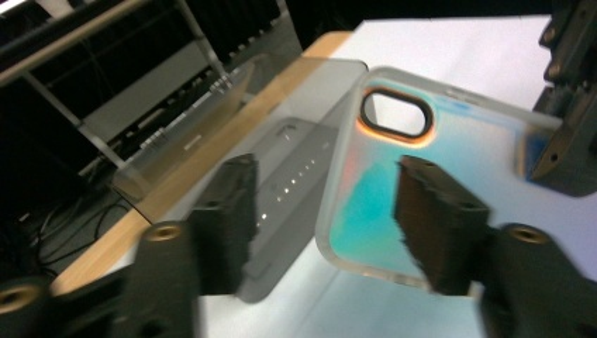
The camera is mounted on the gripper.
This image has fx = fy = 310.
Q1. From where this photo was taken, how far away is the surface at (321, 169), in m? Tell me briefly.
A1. The surface at (321, 169) sits 0.274 metres from the camera.

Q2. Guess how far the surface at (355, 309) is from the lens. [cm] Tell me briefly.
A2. The surface at (355, 309) has a depth from the camera of 23.9 centimetres.

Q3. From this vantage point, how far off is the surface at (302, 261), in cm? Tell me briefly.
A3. In camera coordinates, the surface at (302, 261) has a depth of 28.3 centimetres.

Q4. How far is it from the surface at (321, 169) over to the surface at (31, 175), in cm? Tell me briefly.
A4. Taking depth into account, the surface at (321, 169) and the surface at (31, 175) are 169.5 centimetres apart.

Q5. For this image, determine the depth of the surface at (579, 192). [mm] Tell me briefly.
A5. Along the camera's viewing axis, the surface at (579, 192) is 121 millimetres out.

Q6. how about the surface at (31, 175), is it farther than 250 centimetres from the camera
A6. No

